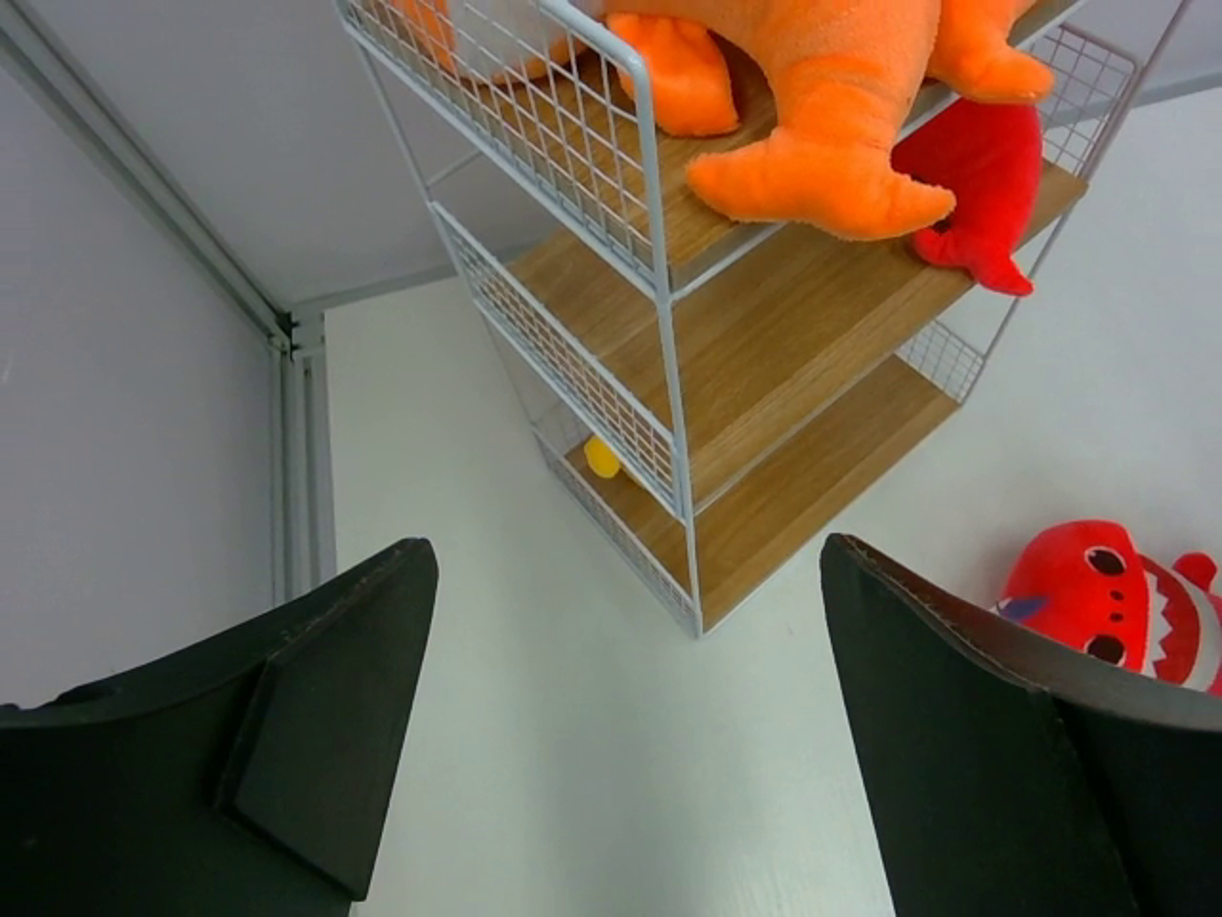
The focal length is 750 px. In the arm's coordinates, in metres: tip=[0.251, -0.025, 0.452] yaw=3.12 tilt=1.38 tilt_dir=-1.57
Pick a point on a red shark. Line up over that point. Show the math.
Red shark: pixel (1079, 587)
Where the gripper would land: (700, 783)
Error right in the picture ~ 0.250 m
Error up in the picture ~ 0.104 m
Picture right, in the arm's axes = (cos(yaw), sin(yaw)) = (cos(3.12), sin(3.12)) = (-1.000, 0.022)
Picture up, in the arm's axes = (-sin(yaw), cos(yaw)) = (-0.022, -1.000)
Move = error right * picture right + error up * picture up = 0.250 * (-1.000, 0.022) + 0.104 * (-0.022, -1.000) = (-0.252, -0.098) m
Target = tip + move = (0.251, -0.025) + (-0.252, -0.098) = (-0.001, -0.123) m
Length of the move = sqrt((-0.252)**2 + (-0.098)**2) = 0.270 m
Already lined up (within 0.02 m)? 0.270 >= 0.02, so no
